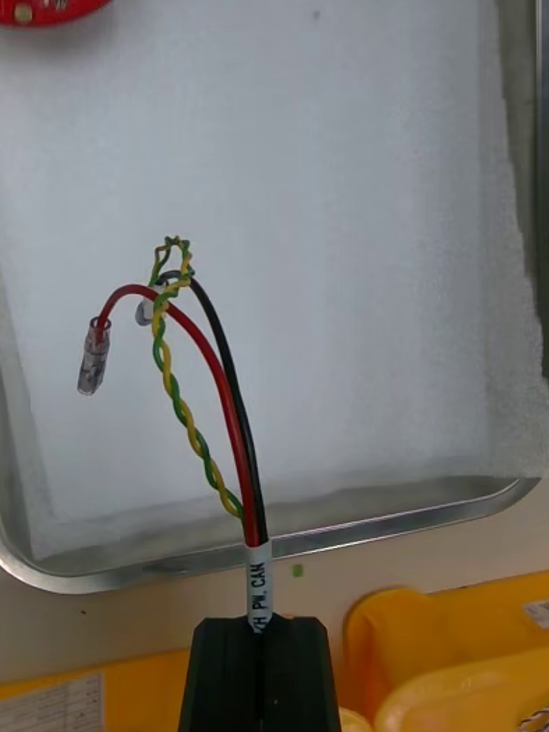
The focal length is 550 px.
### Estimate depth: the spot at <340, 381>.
25.8 cm, roughly.

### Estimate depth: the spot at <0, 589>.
26.5 cm, roughly.

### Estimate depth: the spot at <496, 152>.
24.5 cm, roughly.

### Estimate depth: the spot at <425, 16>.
22.5 cm, roughly.

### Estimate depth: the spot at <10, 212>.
22.0 cm, roughly.

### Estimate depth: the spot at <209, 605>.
28.6 cm, roughly.

